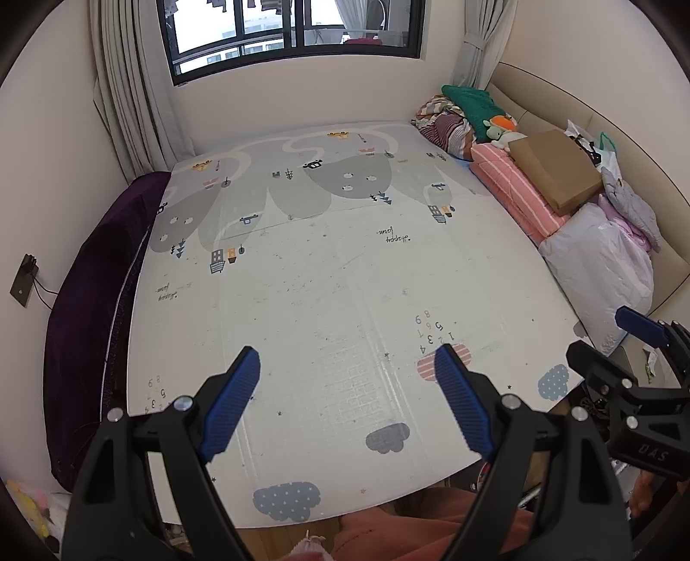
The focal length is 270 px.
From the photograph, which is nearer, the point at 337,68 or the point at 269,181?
the point at 269,181

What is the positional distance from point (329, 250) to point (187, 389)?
0.61 meters

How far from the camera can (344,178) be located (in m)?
1.10

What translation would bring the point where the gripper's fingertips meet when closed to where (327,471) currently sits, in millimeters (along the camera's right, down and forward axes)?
(-44, 400, 356)

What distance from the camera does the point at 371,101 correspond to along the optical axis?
4.615ft

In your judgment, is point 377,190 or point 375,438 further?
point 377,190

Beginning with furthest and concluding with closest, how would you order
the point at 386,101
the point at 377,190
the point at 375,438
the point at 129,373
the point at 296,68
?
the point at 386,101, the point at 296,68, the point at 377,190, the point at 129,373, the point at 375,438

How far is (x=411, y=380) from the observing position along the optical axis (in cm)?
62.0

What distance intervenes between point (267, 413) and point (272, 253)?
0.50 meters

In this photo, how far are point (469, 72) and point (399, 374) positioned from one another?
181.4 centimetres

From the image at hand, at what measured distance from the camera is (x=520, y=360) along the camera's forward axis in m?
0.64

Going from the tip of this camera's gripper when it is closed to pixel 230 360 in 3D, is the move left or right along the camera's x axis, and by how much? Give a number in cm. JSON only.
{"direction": "left", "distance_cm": 30.9}

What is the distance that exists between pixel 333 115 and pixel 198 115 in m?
0.84

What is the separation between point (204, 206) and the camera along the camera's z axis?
1.00 meters

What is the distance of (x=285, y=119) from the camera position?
1.38m

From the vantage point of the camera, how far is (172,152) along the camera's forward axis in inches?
47.43

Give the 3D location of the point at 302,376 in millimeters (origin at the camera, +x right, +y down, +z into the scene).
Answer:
(-111, 239, 623)

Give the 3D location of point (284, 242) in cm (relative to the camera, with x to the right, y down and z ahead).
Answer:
(-20.7, -12.5, 86.4)

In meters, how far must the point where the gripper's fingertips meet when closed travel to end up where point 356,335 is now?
0.57

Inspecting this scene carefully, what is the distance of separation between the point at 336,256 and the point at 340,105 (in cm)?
115.7

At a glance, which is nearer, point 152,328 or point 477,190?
point 152,328

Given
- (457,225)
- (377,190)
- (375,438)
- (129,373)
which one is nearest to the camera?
(375,438)

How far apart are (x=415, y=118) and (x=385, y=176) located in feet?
2.59

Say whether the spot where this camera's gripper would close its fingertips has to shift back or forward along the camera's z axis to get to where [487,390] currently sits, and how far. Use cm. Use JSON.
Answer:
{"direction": "back", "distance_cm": 4.6}

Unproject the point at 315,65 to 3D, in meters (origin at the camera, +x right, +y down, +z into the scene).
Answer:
(-0.183, -1.243, 1.151)

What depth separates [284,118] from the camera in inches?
53.83

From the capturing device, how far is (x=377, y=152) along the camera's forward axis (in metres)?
1.25
